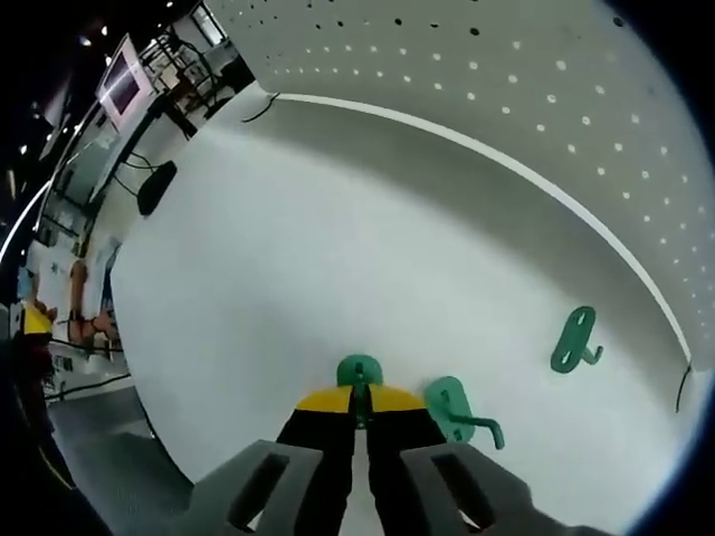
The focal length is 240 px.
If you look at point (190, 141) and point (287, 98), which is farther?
point (190, 141)

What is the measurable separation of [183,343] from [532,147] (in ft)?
1.065

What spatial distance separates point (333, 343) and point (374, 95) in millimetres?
207

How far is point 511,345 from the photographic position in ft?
0.372

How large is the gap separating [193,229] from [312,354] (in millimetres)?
190

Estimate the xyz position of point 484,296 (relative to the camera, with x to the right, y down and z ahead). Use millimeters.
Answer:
(72, 12, 125)

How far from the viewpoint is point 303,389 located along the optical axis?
134 mm

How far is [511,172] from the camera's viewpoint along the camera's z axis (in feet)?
0.467

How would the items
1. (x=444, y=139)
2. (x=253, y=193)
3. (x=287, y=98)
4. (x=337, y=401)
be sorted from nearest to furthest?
(x=337, y=401) → (x=444, y=139) → (x=253, y=193) → (x=287, y=98)

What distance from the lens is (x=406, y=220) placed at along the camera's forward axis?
15.0cm

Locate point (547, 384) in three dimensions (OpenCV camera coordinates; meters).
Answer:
(0.114, 0.067, 0.099)

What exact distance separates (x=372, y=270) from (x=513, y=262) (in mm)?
91

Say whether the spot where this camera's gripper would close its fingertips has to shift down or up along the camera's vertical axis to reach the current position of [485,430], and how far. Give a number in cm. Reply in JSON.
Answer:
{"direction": "down", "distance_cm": 3.5}

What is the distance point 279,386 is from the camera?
13.7 cm

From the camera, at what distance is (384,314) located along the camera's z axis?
0.137 meters

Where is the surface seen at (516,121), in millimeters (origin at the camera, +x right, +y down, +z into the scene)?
(102, -102, 105)

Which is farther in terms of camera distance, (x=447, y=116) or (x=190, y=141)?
(x=190, y=141)

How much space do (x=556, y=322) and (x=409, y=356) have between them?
0.099 metres

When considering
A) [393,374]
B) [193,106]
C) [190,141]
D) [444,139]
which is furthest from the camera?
[193,106]

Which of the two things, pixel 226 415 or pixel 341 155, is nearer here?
pixel 226 415

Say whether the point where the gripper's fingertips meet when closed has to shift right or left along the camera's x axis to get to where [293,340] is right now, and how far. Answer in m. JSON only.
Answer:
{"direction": "left", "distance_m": 0.055}

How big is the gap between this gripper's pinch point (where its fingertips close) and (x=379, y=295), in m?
0.046

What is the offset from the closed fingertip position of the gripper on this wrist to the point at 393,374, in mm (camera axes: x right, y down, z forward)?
(7, 1, -2)

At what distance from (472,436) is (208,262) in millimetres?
242

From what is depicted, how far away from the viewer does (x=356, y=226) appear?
15.7 centimetres

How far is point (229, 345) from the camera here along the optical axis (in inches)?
6.08

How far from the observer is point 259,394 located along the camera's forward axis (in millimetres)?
139
